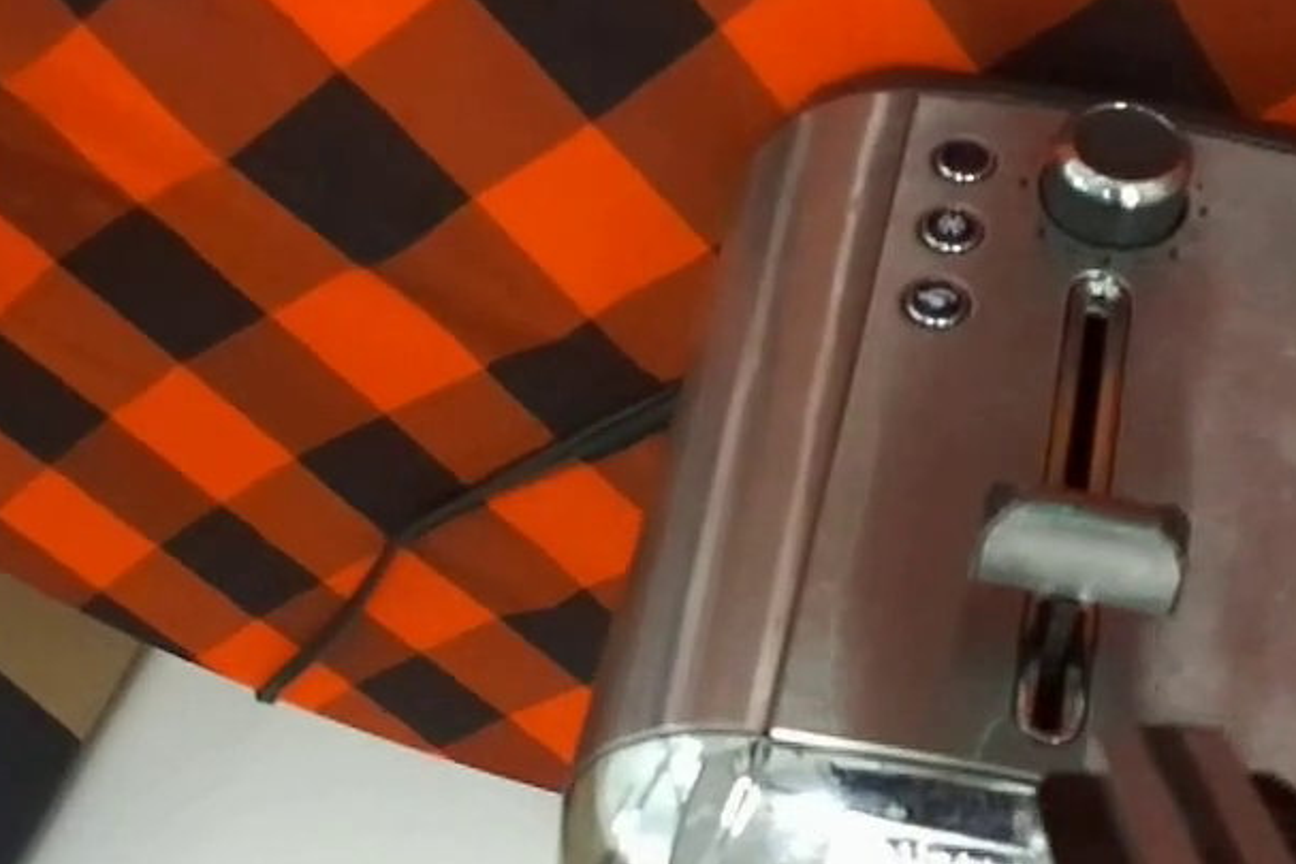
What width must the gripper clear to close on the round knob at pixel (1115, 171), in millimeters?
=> 26
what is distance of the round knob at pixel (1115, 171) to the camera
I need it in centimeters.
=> 27.8
